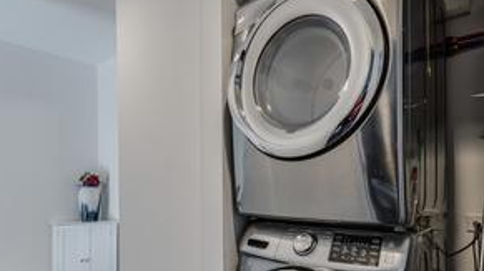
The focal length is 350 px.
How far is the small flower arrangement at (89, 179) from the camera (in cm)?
329.7
